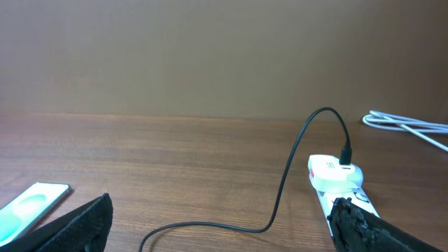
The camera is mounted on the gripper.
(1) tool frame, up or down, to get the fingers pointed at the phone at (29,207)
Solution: Go down.
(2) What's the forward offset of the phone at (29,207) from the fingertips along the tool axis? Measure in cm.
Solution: The phone at (29,207): 18.3 cm.
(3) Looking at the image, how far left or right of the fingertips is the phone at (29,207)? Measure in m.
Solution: Approximately 0.292 m to the left.
